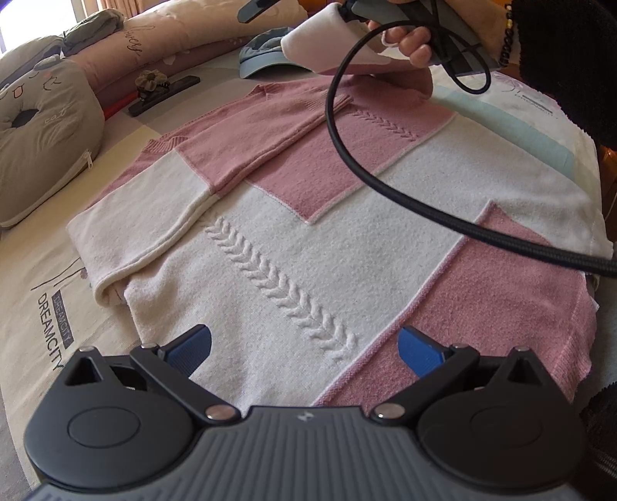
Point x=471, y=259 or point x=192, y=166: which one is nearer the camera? point x=471, y=259
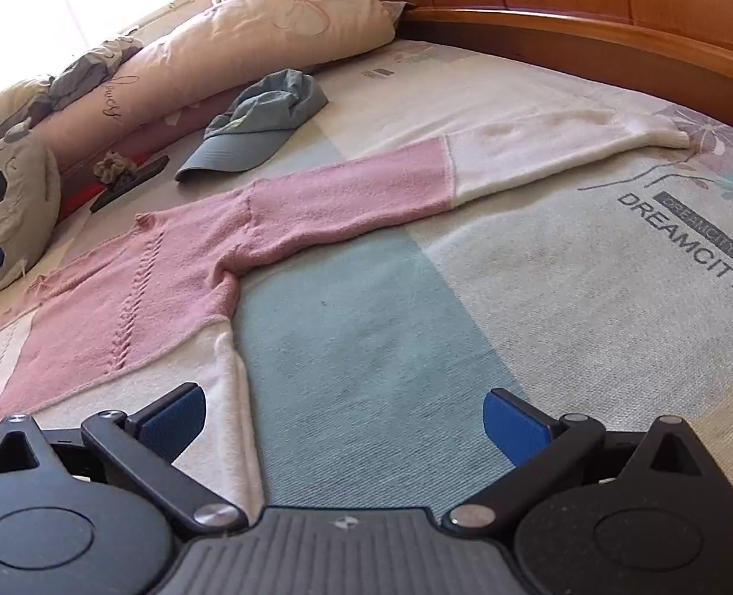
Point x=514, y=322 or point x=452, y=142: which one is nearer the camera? point x=514, y=322
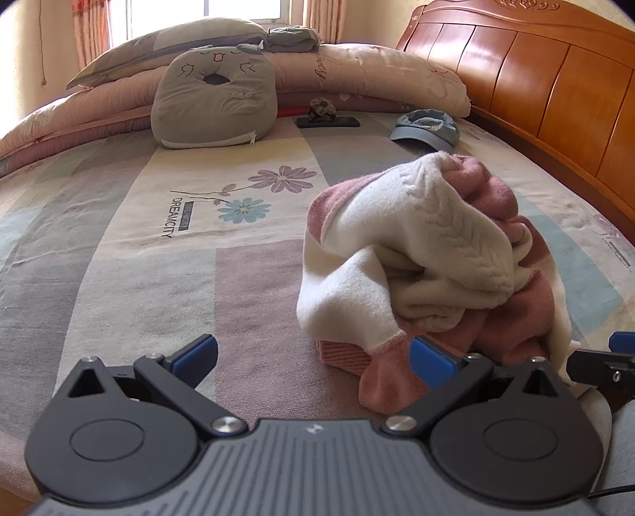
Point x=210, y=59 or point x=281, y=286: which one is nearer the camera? point x=281, y=286
